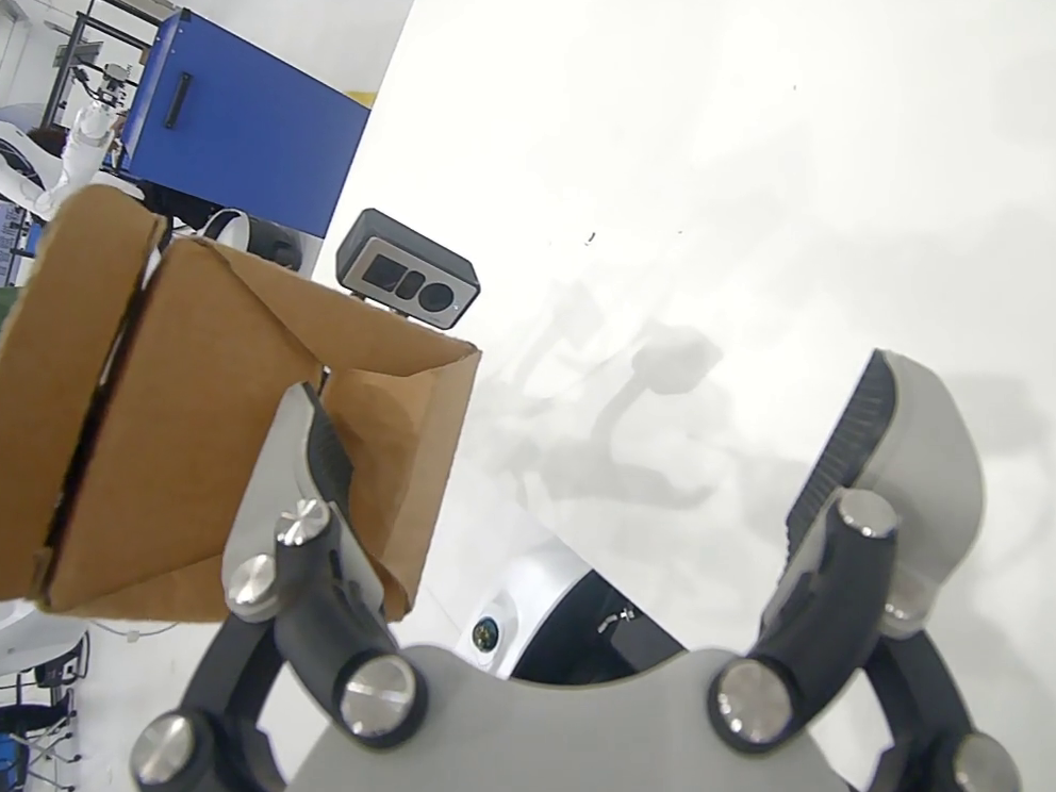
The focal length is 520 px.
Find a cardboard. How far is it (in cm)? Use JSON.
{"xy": [122, 413], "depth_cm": 10.8}
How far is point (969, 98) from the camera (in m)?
0.26
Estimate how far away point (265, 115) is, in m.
1.28
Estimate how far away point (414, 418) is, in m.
0.15
